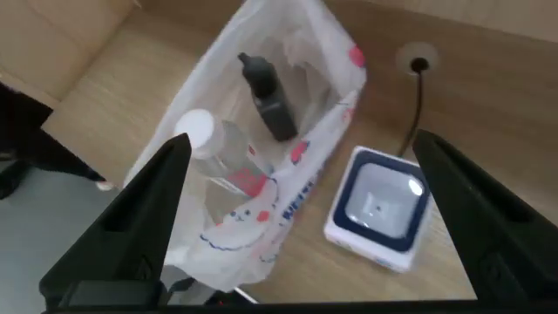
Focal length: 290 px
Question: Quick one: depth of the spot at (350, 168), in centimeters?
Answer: 31.2 centimeters.

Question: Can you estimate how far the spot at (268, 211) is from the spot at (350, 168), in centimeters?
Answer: 10.1 centimeters.

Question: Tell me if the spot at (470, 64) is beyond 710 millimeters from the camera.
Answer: No.

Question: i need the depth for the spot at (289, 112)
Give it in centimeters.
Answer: 35.8 centimeters.

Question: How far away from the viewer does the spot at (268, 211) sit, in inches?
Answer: 11.9 inches.

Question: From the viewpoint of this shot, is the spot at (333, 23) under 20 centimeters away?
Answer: No.

